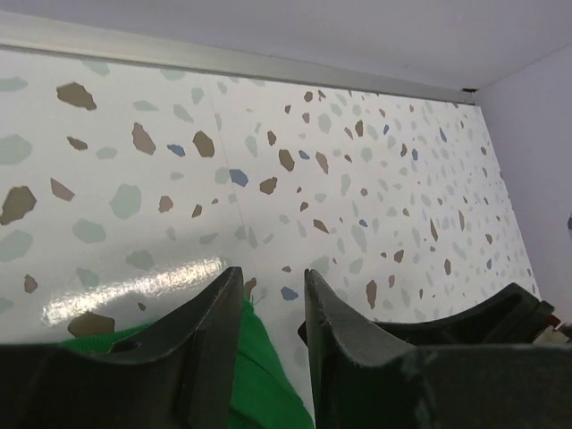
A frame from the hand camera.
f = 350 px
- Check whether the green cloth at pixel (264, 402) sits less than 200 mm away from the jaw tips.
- Yes
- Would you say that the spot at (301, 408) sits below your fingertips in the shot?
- Yes
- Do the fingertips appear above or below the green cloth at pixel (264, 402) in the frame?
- Above
